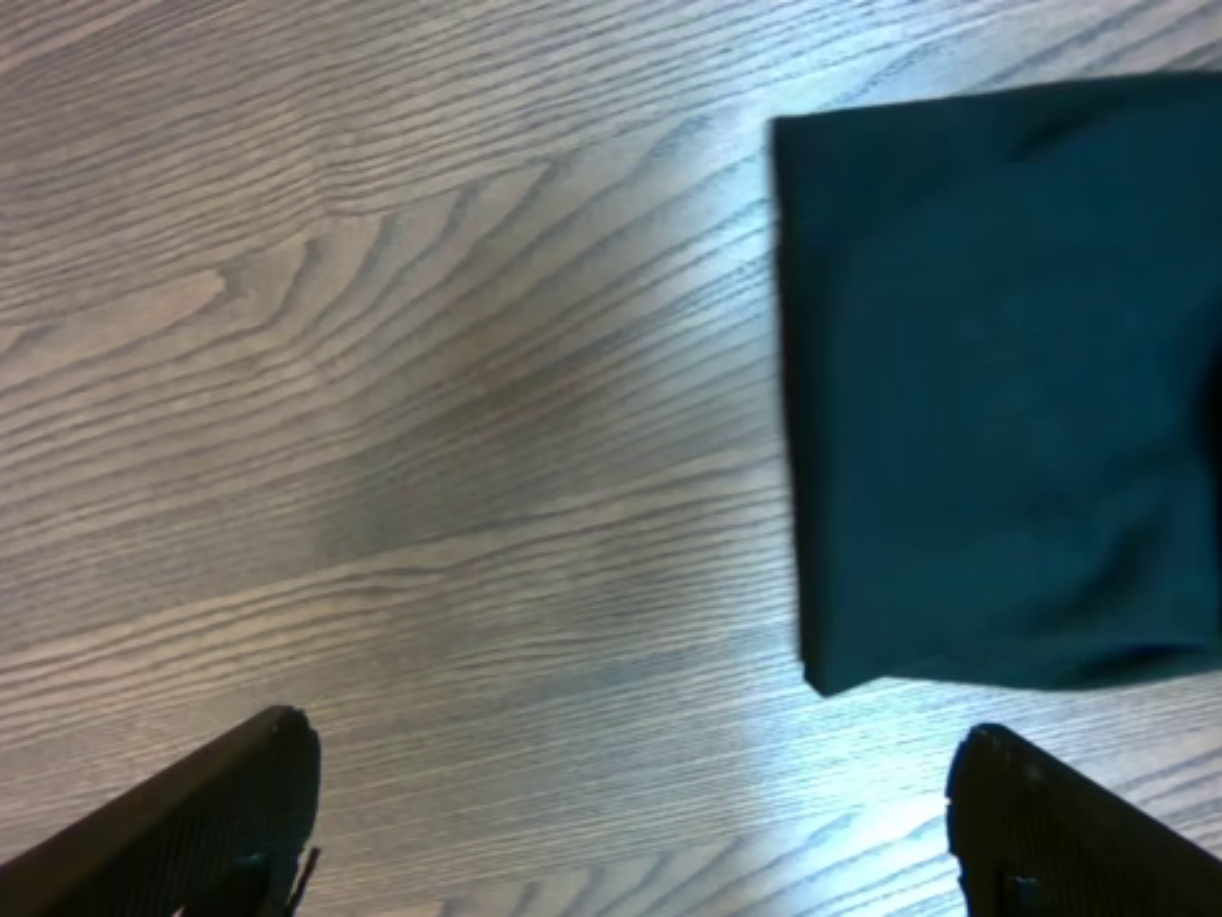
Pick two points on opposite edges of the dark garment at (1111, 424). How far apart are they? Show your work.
Actual span ≈ 22.2 cm
Opposite edges: (1111, 80), (1111, 683)
Span in pixels = 683 - 80 = 603 px
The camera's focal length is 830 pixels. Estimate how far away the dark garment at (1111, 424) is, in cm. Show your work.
Distance = focal length * actual span / span in pixels = 830 * 22.2 / 603 = 30.6 cm
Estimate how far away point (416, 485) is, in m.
0.32
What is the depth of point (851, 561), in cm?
31.7
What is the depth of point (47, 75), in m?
0.29
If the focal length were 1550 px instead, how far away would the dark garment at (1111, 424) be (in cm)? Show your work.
Distance = focal length * actual span / span in pixels = 1550 * 22.2 / 603 = 57.1 cm
